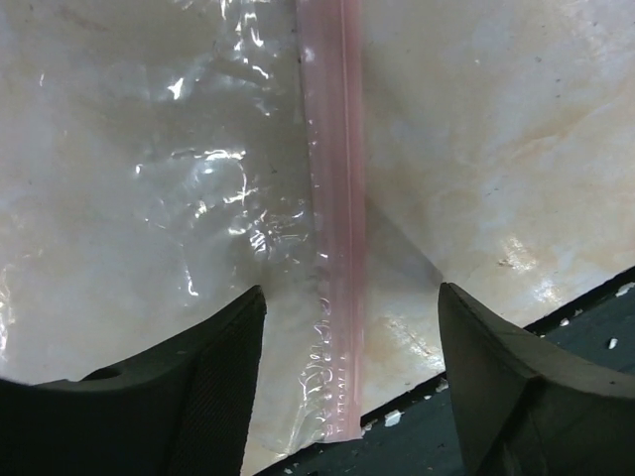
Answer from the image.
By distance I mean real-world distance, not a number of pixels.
The estimated distance from pixel <569, 65> to pixel <526, 435> is 9.6 cm.
Taking depth into account, pixel <233, 284> and pixel <96, 221> are 4.8 cm apart.
Along the camera's viewing axis, pixel <233, 284> is 15.5 cm out.
A string stretched from pixel <415, 341> to pixel <13, 338> would measure 15.6 cm.
The camera's distance to pixel <569, 65> comes out to 11.0 cm.
The estimated depth of pixel <173, 87> from the camera is 12.1 cm.
